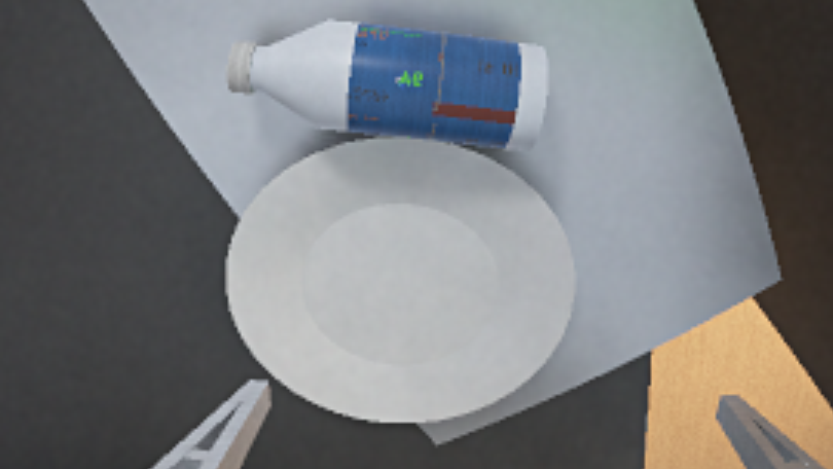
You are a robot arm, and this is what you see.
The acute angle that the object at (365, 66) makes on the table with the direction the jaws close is 6°.
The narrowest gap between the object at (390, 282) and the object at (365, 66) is 0.8 centimeters.
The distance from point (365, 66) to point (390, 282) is 18.0 centimeters.
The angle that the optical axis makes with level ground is 60°.
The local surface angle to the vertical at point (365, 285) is 90°.
